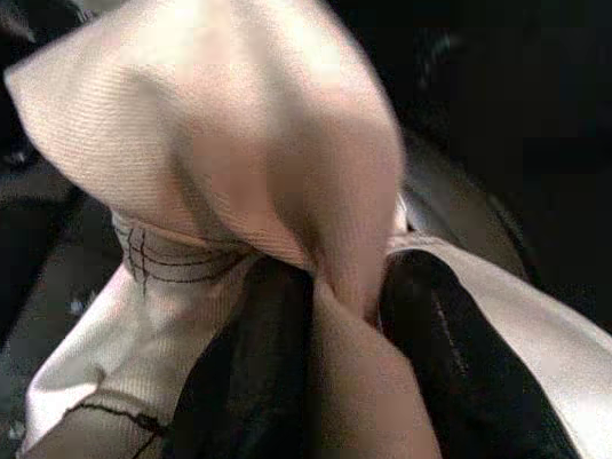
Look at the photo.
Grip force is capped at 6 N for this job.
What distance is the surface at (611, 373) from the camera at? I need it in cm. A rough figure will do. Answer in JSON.
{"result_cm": 9}
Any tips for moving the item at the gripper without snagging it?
Lift slowly, avoid tugging
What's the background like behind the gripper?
Dark, mostly black surroundings
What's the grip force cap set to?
6 N
Please report the distance between the lens and the cream-coloured cloth seen at (236, 126). I need it in cm. A rough figure will do. Answer in JSON.
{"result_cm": 7}
How far from the surface at (128, 418) is the cream-coloured cloth seen at (236, 126)? I need it in cm. A rough figure will do. Answer in JSON.
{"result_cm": 5}
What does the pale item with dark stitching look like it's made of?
It looks like a soft, finely ribbed woven fabric.
